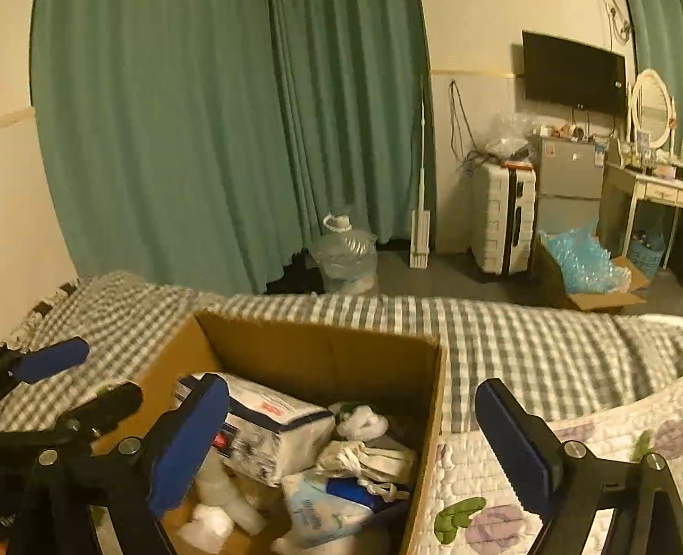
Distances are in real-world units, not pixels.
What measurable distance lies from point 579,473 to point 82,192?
1.03 meters

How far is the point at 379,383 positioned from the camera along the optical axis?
9.84 inches

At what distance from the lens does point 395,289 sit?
5.750ft

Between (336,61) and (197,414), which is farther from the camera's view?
(336,61)

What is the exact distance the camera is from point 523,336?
1.070 ft

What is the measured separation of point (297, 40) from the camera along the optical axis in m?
1.60

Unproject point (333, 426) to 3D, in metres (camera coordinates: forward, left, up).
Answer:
(0.234, 0.007, -0.114)

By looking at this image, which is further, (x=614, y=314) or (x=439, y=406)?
(x=614, y=314)

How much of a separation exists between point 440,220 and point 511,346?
1747 mm

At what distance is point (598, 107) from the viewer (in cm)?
126.5

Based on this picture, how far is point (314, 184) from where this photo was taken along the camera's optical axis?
203.8 cm

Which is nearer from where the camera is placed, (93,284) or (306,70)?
(93,284)

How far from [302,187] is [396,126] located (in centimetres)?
69.5

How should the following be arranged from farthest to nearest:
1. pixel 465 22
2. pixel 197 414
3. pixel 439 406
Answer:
pixel 465 22 > pixel 439 406 > pixel 197 414

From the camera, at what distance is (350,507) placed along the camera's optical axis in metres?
0.16

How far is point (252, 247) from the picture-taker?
1.61 metres

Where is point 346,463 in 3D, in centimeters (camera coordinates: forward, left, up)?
(16.7, -0.2, -10.7)

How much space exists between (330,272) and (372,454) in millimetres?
1368

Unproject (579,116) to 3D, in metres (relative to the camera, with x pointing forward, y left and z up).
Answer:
(1.357, -1.362, 0.953)

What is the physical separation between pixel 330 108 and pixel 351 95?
0.501ft

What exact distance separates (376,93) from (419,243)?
3.083ft

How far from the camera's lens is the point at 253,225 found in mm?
1603

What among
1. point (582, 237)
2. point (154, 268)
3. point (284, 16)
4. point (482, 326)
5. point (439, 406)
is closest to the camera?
point (439, 406)
